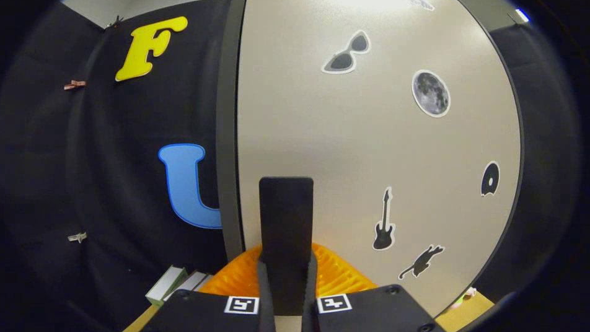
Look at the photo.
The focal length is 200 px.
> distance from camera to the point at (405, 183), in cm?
Close to 16 centimetres.
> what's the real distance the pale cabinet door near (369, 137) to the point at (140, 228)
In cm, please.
Somewhere around 81 centimetres.
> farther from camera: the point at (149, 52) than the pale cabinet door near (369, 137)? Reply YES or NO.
YES
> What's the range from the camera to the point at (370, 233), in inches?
It's about 6 inches away.
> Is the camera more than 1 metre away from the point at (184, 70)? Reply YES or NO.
NO
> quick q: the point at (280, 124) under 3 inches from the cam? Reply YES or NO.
NO
